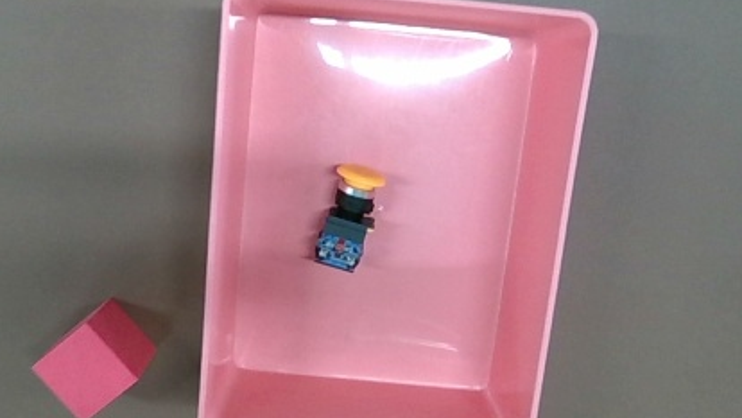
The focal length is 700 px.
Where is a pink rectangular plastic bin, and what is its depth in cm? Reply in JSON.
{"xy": [413, 350], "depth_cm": 58.3}
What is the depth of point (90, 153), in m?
0.56
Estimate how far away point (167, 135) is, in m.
0.56
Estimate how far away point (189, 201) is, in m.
0.57
